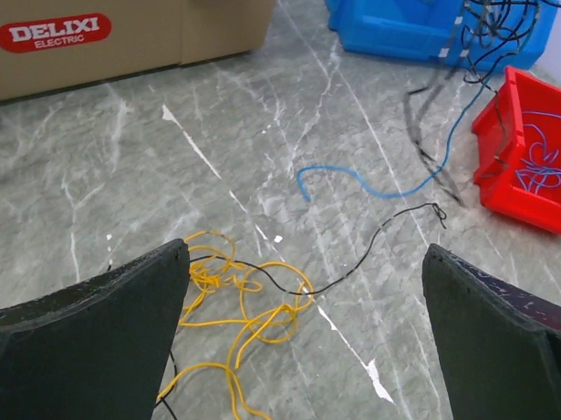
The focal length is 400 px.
**Question:** Is the gripper to the right or left of the blue plastic bin @ x=391, y=33 in the image?
1. right 2. left
**Answer:** 2. left

**Question:** In the picture, is the tan case @ x=173, y=27 further left or further right than the blue plastic bin @ x=391, y=33?
1. left 2. right
**Answer:** 1. left

**Question:** Choose up or down. In the frame, which way is the blue plastic bin @ x=391, y=33 from the red bin @ x=546, y=176?
1. down 2. up
**Answer:** 2. up

**Question:** Determine whether the red bin @ x=546, y=176 lies to the right or left of the gripper in image coordinates.
1. left 2. right
**Answer:** 2. right

